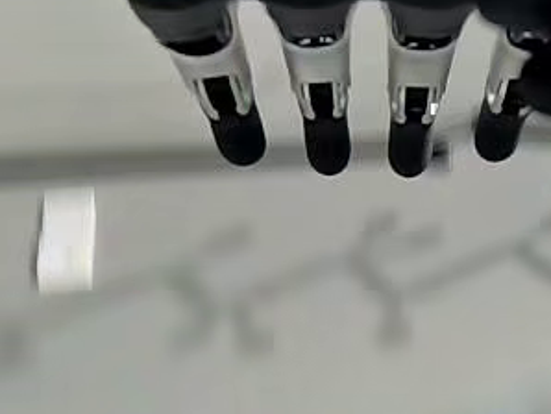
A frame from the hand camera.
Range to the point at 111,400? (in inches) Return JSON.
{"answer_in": 24.3}
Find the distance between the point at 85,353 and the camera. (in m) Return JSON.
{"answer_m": 0.652}
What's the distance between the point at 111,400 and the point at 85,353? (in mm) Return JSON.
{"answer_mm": 61}
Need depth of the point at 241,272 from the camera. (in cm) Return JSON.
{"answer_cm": 68.1}
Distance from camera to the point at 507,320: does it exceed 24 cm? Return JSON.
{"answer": true}
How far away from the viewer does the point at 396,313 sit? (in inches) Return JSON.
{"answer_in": 24.6}
